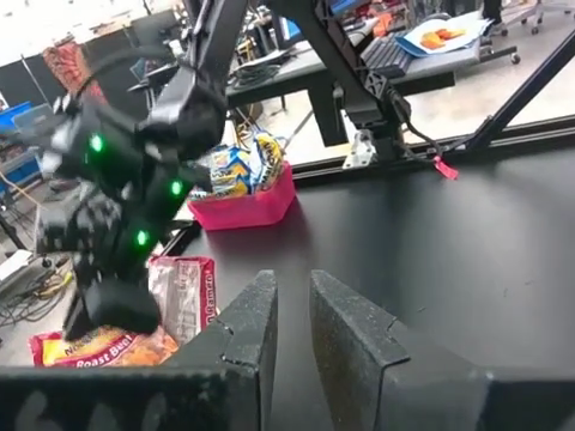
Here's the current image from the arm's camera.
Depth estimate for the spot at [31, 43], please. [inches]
The spot at [31, 43] sits about 189.2 in away.
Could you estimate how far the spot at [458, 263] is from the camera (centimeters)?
46.0 cm.
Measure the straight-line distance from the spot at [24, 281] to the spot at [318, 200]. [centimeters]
Somewhere around 319.0 cm.
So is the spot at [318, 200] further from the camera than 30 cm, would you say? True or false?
true
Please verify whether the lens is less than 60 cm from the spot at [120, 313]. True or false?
true
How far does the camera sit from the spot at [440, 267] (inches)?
Around 18.3 in.
